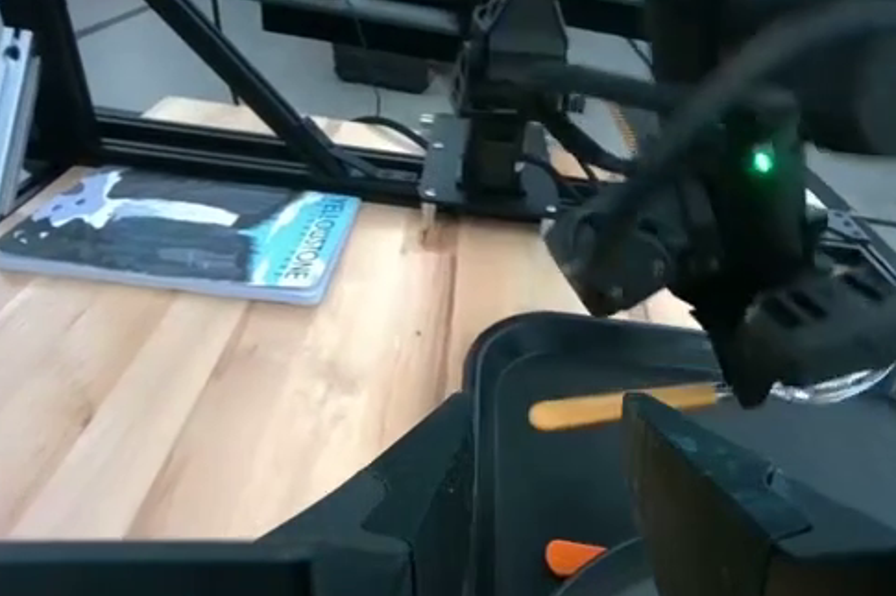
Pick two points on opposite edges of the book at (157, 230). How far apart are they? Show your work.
True size: about 22.1 cm
Edges: (30, 215), (340, 252)
Size in pixels = sqrt((340 - 30)^2 + (252 - 215)^2) = 312 px
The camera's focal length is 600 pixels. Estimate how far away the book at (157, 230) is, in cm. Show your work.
Depth = focal length * true size / size in pixels = 600 * 22.1 / 312 = 42.5 cm
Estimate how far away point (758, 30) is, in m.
0.165
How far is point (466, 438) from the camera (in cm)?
8.8
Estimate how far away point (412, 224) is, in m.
0.515
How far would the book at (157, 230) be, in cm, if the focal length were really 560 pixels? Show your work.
Depth = focal length * true size / size in pixels = 560 * 22.1 / 312 = 39.7 cm
